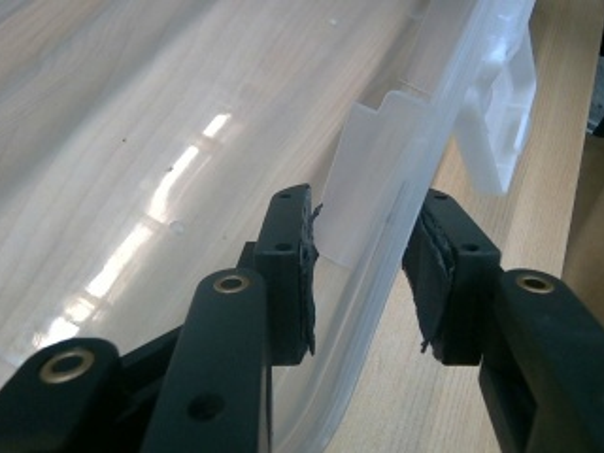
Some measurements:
1. Which is closer to where the photo was taken from, the spot at (x=223, y=102) or the spot at (x=518, y=123)?
The spot at (x=518, y=123) is closer to the camera.
2. the depth at the spot at (x=197, y=136)? Round it.
Roughly 20 centimeters.
3. Give me the range from the camera to the spot at (x=291, y=131). Round it.
Somewhere near 21 centimeters.
4. How far back from the lens is the spot at (x=225, y=172)? Round it.
20 centimeters from the camera.
5. Where along the depth axis is the spot at (x=570, y=163), counting from the camera? Round it.
Looks like 23 centimeters.
6. So how far away from us is the spot at (x=278, y=106) in this picture? Round it.
Its depth is about 22 centimeters.
